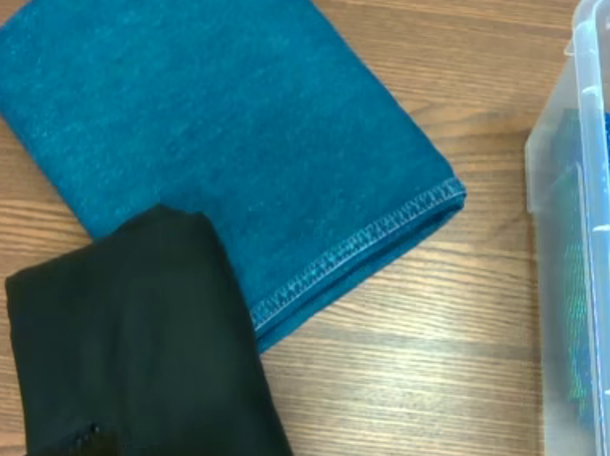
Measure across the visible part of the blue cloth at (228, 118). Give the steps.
Real span ≈ 21.8 cm
Opposite edges: (91, 233), (334, 31)
Apparent span = √((334 − 91)² + (233 − 31)²) = 316 px
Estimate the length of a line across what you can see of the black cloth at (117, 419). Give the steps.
Real span ≈ 14.5 cm
Opposite edges: (29, 447), (263, 373)
Apparent span = √((263 − 29)² + (447 − 373)²) = 245 px
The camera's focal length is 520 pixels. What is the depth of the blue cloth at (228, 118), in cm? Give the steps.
Distance = focal length × real span ÷ apparent span = 520 × 21.8 ÷ 316 = 35.9 cm
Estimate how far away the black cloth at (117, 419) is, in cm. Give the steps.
Distance = focal length × real span ÷ apparent span = 520 × 14.5 ÷ 245 = 30.8 cm
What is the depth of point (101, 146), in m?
0.345
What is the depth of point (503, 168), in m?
0.414
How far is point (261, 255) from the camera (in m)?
0.327
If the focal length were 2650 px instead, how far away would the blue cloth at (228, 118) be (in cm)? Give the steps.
Distance = focal length × real span ÷ apparent span = 2650 × 21.8 ÷ 316 = 182.8 cm
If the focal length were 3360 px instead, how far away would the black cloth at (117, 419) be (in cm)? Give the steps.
Distance = focal length × real span ÷ apparent span = 3360 × 14.5 ÷ 245 = 198.9 cm
